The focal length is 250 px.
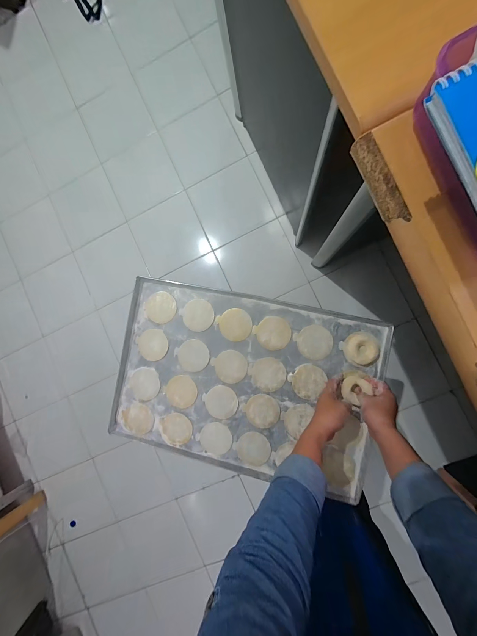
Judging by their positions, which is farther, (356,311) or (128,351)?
(356,311)

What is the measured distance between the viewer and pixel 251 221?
3.635 ft

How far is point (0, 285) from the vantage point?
1298mm

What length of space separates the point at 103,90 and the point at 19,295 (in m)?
1.032

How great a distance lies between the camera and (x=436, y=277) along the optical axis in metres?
0.298

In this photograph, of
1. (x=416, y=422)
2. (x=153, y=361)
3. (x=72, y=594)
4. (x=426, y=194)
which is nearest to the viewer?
(x=426, y=194)

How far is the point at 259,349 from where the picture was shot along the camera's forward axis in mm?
594

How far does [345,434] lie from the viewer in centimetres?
56.7

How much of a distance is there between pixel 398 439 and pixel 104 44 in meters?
1.879

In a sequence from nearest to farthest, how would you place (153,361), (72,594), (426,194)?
(426,194)
(153,361)
(72,594)

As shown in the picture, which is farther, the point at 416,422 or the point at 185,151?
the point at 185,151

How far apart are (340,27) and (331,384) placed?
0.534 meters

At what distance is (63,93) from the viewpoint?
3.967 ft

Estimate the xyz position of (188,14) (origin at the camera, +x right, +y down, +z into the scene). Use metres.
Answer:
(-0.219, -1.321, 1.105)

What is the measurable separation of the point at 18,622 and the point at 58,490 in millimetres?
436

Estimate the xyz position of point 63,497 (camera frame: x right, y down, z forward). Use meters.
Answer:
(-0.783, 0.800, 1.134)

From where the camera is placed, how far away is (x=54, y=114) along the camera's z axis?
122.3cm

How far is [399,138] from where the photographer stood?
0.297m

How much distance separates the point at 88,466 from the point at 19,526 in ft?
1.006

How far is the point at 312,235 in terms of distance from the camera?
0.972m

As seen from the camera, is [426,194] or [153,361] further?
[153,361]

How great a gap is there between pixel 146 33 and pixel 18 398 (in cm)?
176.5

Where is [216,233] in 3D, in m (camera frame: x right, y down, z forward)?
(-0.098, -0.374, 1.120)
